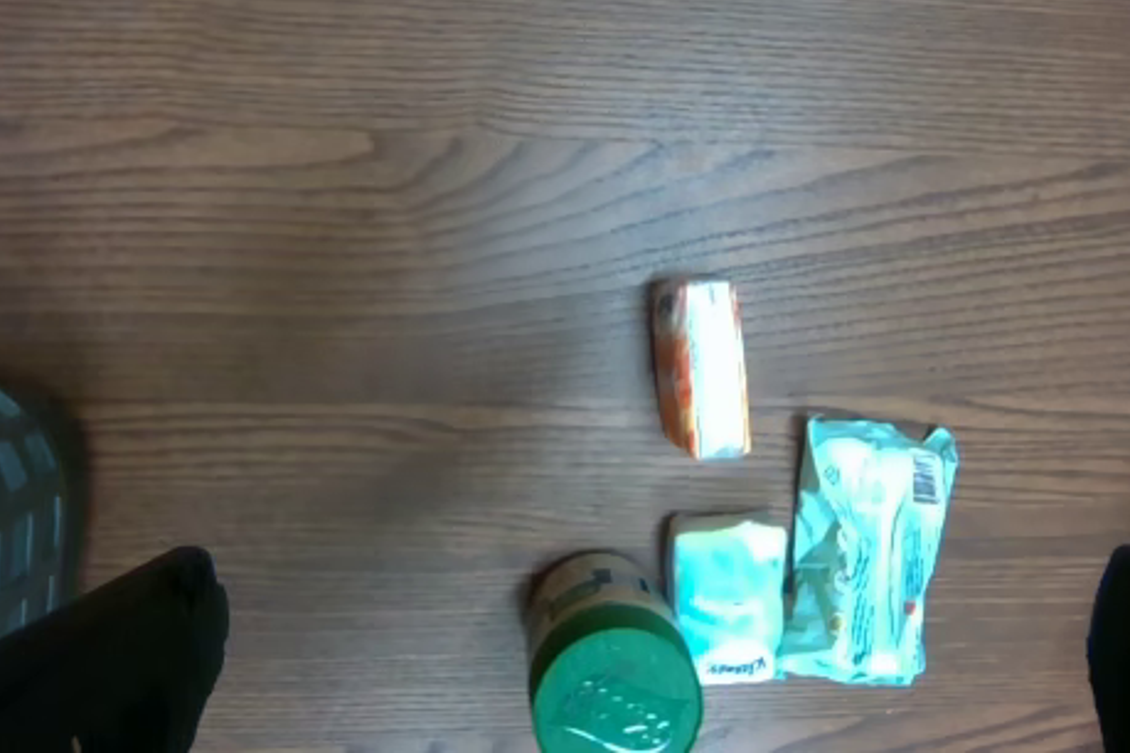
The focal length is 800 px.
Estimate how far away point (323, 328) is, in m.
0.360
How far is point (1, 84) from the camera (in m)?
0.339
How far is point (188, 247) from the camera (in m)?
0.351
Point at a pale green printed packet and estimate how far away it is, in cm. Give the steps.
Location: (875, 473)
Edge pixels: (853, 684), (884, 425)
Span in pixels = sqrt((884 - 853)^2 + (684 - 425)^2) = 261 px
True span: about 11.8 cm
Depth = focal length * true span / span in pixels = 800 * 11.8 / 261 = 36.2 cm
